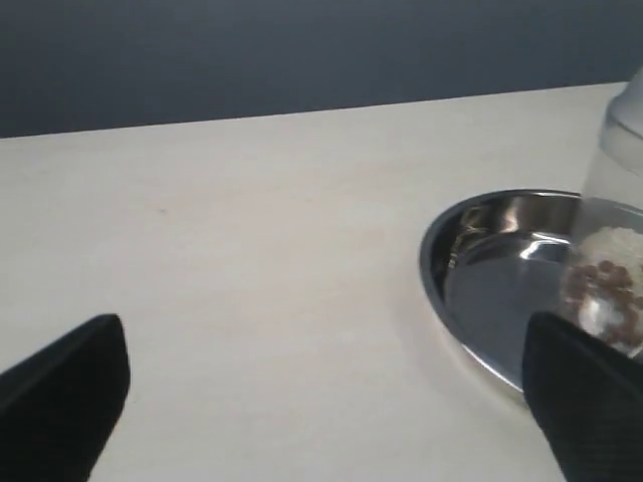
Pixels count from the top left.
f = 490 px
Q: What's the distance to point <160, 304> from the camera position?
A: 0.361m
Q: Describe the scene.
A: A pale tabletop stands against a dark background, and most of it is empty. On the right is a shiny metal dish with a clear container that has white and brown contents. Two dark gripper fingers reach in from the lower corners.
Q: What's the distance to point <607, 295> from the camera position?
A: 0.318m
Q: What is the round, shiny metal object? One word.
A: Dish
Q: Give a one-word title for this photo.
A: Tabletop
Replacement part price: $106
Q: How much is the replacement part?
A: $106
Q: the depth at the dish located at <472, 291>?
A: 0.374m
